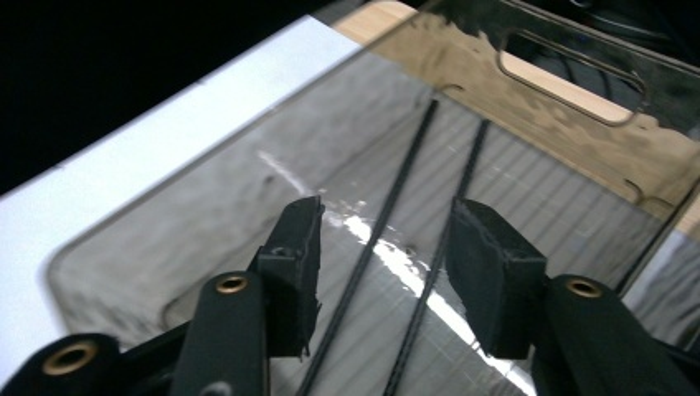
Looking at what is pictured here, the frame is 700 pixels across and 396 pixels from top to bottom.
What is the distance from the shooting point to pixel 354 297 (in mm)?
193

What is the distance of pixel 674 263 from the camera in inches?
7.26

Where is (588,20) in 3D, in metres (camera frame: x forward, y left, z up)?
(1.265, -0.853, 0.636)

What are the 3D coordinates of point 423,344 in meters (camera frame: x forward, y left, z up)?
(0.177, -0.037, -0.072)

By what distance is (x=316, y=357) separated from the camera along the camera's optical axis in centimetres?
17.8

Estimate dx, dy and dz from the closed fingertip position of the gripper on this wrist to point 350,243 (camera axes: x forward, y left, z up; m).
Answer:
(0.098, 0.008, -0.018)

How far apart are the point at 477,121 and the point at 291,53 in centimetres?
16.9

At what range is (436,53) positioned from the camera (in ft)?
0.79

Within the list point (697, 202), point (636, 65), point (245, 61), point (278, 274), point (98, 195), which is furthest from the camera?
point (245, 61)

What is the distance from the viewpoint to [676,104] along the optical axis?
0.560 feet

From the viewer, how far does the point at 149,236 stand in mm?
166

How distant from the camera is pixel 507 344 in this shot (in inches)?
2.92

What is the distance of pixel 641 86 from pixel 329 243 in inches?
7.13

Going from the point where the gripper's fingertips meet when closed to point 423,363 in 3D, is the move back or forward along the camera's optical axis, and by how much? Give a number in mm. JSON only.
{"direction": "forward", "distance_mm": 60}

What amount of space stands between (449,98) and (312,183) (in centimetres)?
12.2

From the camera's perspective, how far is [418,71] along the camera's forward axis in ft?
0.79

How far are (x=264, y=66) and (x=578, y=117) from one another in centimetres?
23.9

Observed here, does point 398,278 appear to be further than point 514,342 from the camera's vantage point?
Yes

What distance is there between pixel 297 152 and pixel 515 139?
0.14 metres

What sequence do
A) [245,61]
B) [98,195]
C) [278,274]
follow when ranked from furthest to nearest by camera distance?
1. [245,61]
2. [98,195]
3. [278,274]

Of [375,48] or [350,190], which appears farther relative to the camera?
[350,190]

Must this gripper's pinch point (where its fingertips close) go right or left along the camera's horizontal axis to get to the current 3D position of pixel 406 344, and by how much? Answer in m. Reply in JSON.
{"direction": "right", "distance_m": 0.020}

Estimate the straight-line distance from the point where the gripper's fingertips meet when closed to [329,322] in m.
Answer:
0.10

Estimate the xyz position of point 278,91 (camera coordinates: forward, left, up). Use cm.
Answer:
(28.9, 5.7, 8.7)

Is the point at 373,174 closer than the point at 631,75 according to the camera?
No

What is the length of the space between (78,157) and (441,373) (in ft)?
0.97

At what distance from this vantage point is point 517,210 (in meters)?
0.21
